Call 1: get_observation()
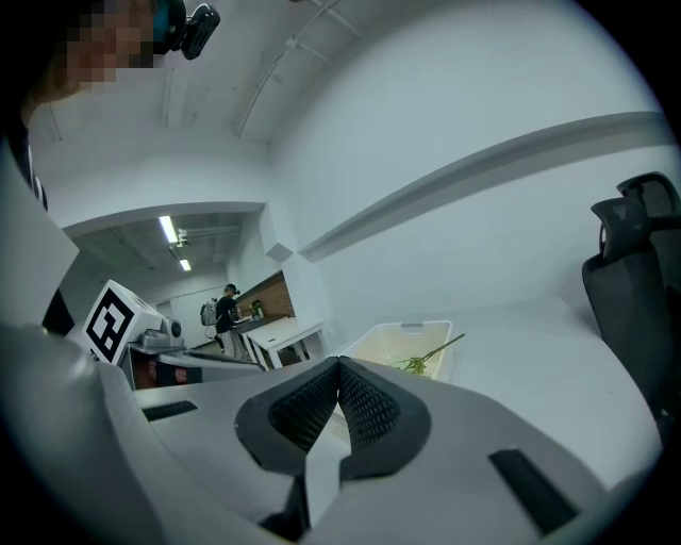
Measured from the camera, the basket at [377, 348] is 0.5 m away.
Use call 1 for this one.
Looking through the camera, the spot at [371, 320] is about 1.3 m away.
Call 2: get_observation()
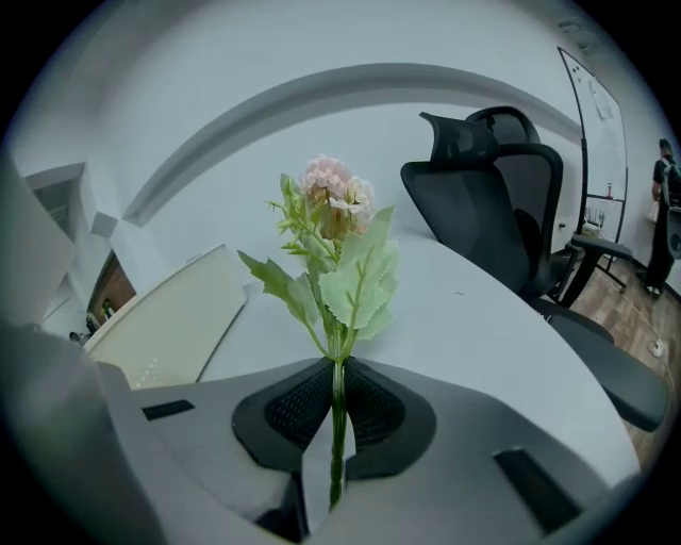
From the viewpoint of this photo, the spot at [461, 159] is 0.3 m away.
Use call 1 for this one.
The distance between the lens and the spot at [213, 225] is 2.9 m.
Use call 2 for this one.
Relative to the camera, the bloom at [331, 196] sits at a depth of 0.1 m.
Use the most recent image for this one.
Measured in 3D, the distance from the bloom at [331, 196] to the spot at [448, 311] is 0.2 m.
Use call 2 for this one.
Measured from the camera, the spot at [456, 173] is 0.4 m away.
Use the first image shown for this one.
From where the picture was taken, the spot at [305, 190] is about 1.4 m away.
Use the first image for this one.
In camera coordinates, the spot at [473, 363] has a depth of 0.3 m.
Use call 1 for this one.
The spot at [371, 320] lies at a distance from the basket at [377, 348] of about 0.8 m.
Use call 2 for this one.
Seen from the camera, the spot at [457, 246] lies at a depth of 0.4 m.
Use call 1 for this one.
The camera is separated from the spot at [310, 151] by 1.2 m.
